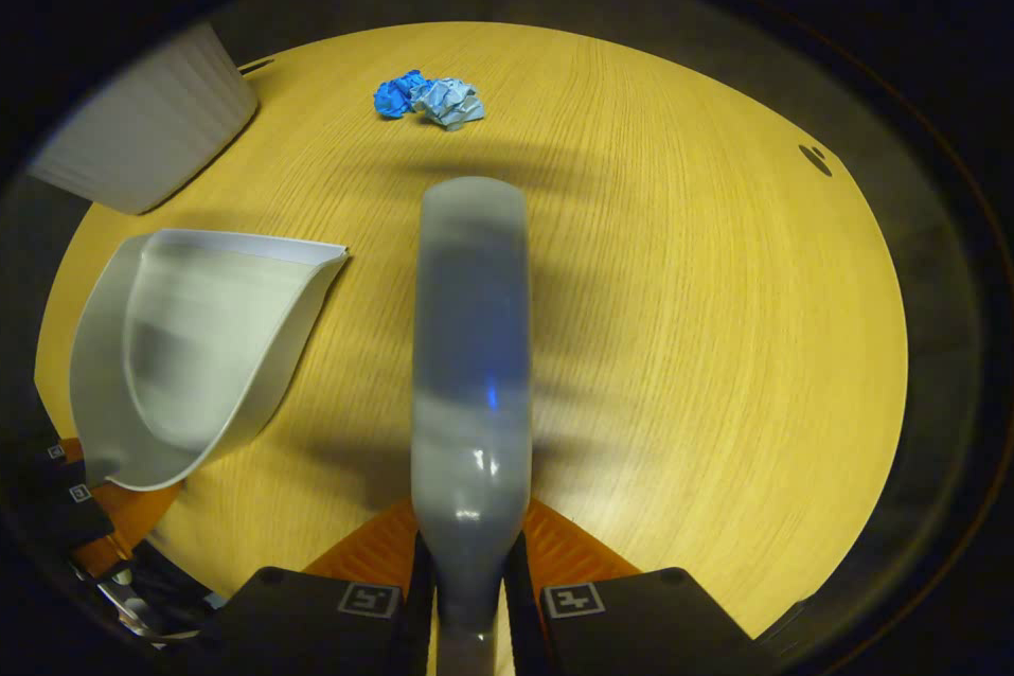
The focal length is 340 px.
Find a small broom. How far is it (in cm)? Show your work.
Location: (469, 371)
Edge pixels: (411, 457), (531, 457)
Size in the image = 531 − 411 = 120 px
Actual size ≈ 3.7 cm
Distance = focal length × actual size ÷ size in the image = 340 × 3.7 ÷ 120 = 10.5 cm
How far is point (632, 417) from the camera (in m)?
0.13
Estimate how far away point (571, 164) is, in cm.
14.4
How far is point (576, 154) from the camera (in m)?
0.14
